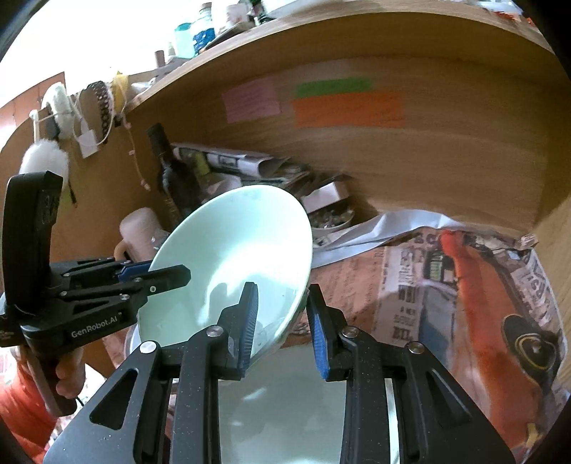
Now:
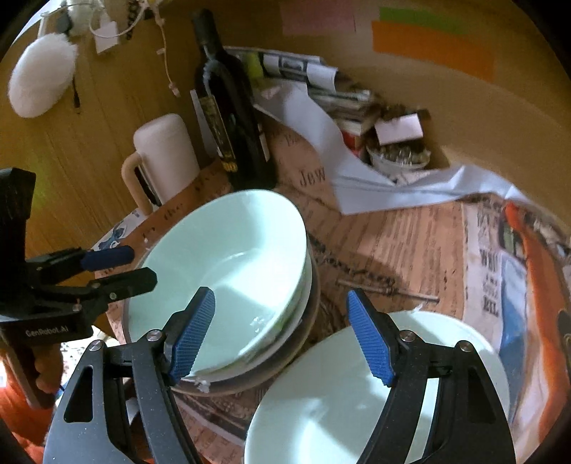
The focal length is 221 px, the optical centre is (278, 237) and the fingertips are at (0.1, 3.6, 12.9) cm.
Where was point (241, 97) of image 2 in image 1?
[192, 197]
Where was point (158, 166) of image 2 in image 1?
[140, 253]
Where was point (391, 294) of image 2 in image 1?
[303, 335]
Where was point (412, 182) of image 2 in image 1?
[335, 241]
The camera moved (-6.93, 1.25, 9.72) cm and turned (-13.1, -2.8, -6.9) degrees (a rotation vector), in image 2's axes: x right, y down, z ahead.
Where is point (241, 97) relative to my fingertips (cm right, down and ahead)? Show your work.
Match in image 1: (192, 197)
Lens distortion: too large to triangulate
Depth by eye ≈ 23.2 cm
Right of the camera ≈ -4.5 cm
Down from the camera ≈ -17.2 cm
From the fingertips = (right, down, depth) - fingertips = (-4.5, -17.2, 23.2) - (0.1, 3.6, 12.9) = (-4.6, -20.8, 10.3) cm
Between the fingers? no
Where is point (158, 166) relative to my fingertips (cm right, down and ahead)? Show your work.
Match in image 1: (140, 253)
Lens distortion: too large to triangulate
Depth by eye ≈ 26.5 cm
Right of the camera ≈ -16.7 cm
Down from the camera ≈ -9.9 cm
From the fingertips = (right, down, depth) - fingertips = (-16.7, -9.9, 26.5) - (0.1, 3.6, 12.9) = (-16.8, -13.5, 13.6) cm
Between the fingers? no
